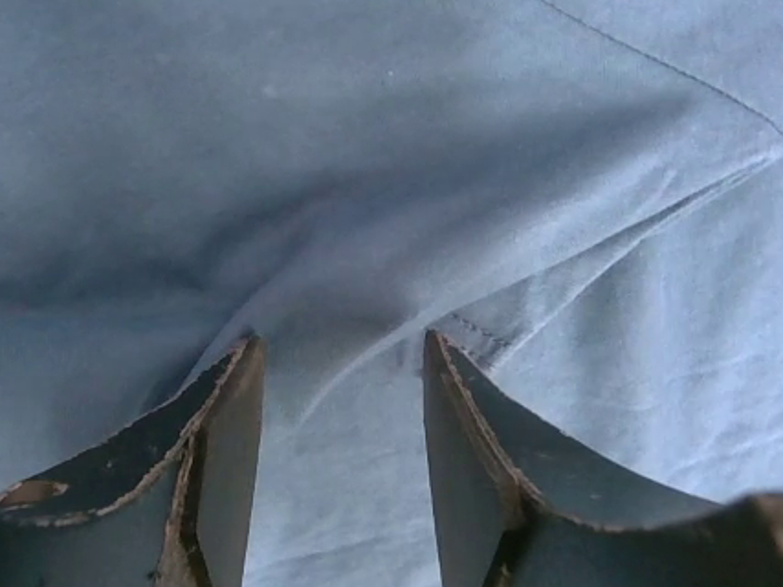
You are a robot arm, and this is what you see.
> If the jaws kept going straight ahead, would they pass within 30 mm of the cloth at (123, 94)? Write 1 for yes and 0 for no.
0
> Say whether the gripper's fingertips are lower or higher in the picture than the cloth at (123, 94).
lower
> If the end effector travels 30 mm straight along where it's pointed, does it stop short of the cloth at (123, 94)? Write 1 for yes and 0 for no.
1
